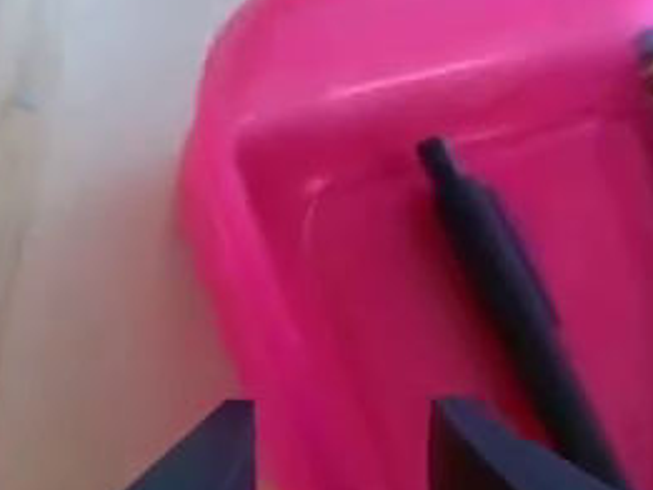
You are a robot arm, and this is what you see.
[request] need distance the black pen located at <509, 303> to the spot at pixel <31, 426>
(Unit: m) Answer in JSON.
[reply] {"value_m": 0.087}
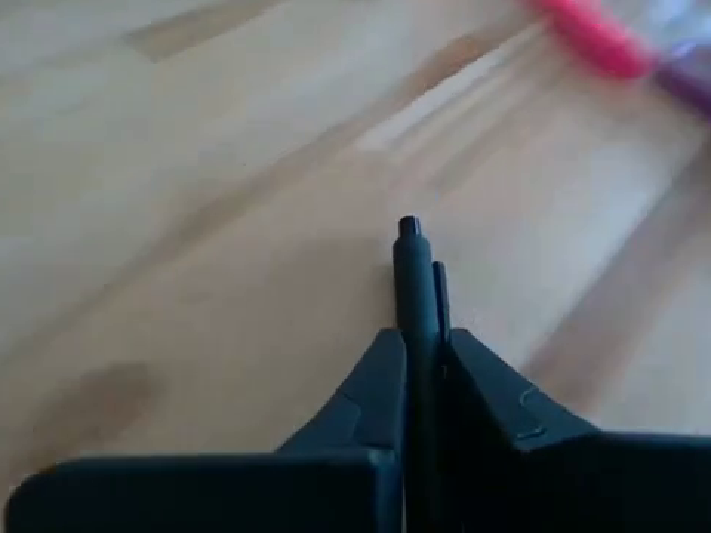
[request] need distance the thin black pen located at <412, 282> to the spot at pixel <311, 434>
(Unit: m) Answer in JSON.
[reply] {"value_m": 0.059}
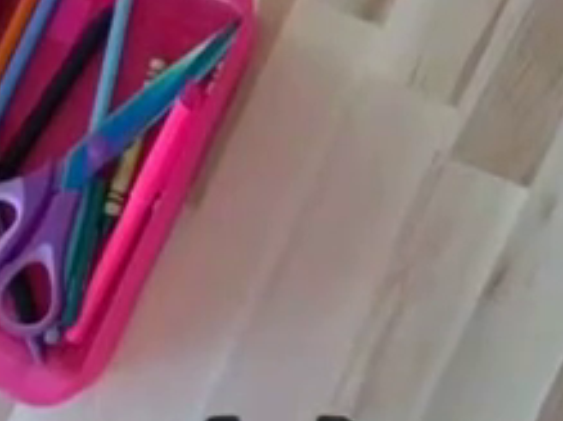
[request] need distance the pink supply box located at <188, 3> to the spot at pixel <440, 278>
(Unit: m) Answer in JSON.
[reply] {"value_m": 0.176}
